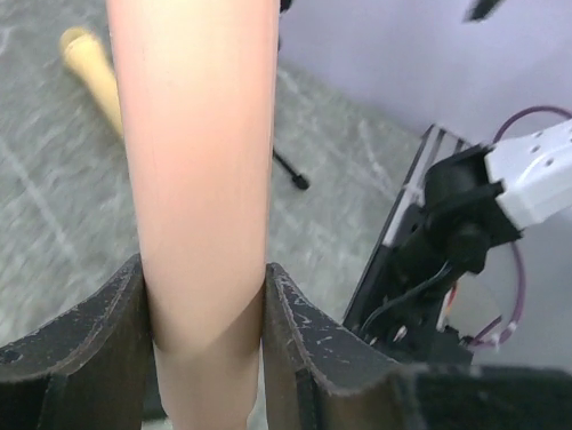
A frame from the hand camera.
From the viewpoint, point 34,120 is farther than point 215,347 by approximately 37.3 cm.
Point 152,261 has a depth from the camera of 11.0 cm.
From where the picture was taken, point 246,381 is about 13.5 cm away.
